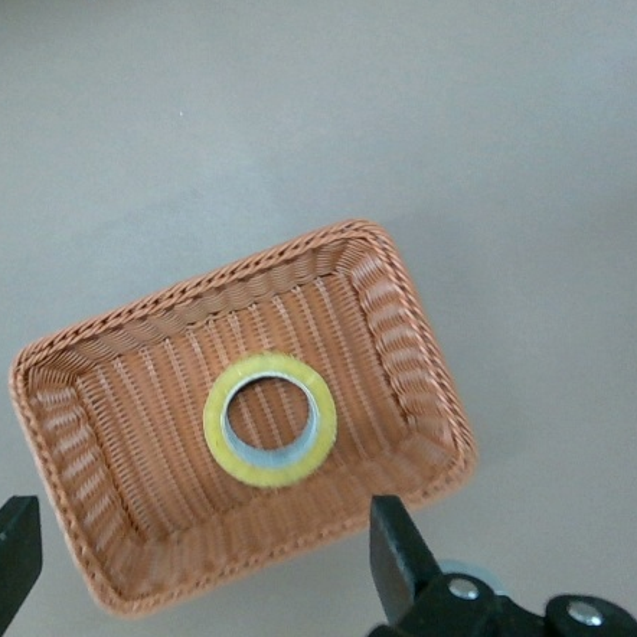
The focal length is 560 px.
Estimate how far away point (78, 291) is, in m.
0.525
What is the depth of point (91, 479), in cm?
49.4
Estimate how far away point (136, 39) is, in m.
0.531
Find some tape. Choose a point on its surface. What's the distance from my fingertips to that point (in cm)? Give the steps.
Where the fingertips would meet: pixel (207, 508), depth ≈ 16.4 cm
Tape: pixel (270, 418), depth ≈ 51.7 cm
Forward = object depth - fingertip depth = 51.7 - 16.4 = 35.3 cm
Right of the fingertips ≈ 3.6 cm
Down from the fingertips ≈ 5.0 cm
Distance = √(forward² + right² + down²) = √(35.3² + 3.6² + 5.0²) = 35.8 cm
